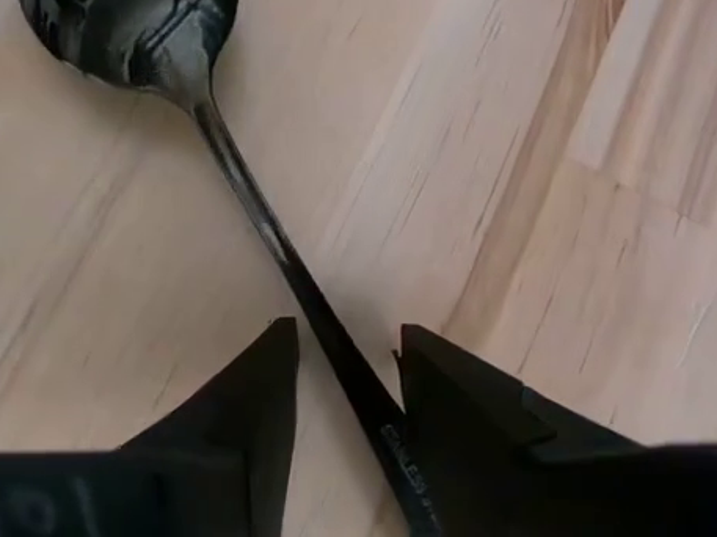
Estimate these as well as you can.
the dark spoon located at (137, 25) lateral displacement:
left 4cm
